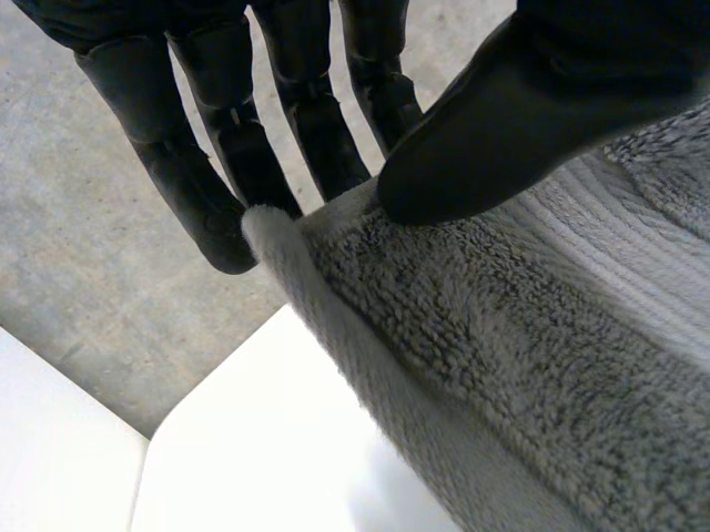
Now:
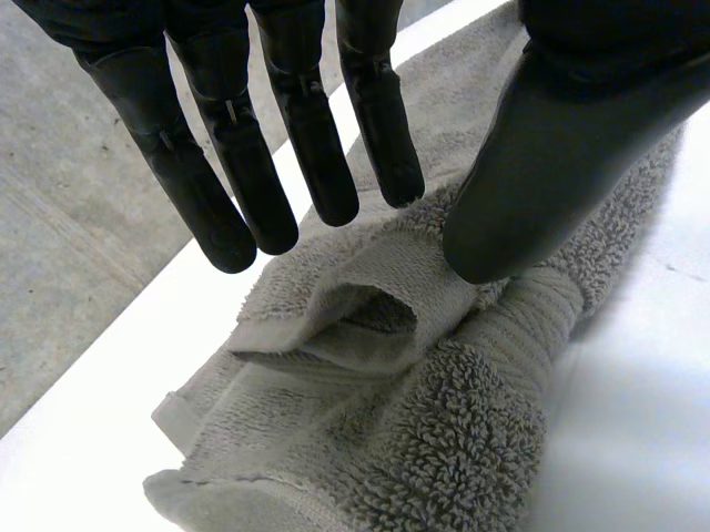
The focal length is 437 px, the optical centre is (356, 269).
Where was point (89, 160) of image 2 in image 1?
[429, 27]
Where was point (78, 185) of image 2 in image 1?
[418, 49]
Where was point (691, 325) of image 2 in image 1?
out of view
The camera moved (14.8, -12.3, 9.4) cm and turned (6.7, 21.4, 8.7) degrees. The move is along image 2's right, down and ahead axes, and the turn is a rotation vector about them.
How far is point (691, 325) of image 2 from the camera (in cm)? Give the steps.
In image 1: out of view, so can't triangulate
Depth by eye ≈ 18.6 cm
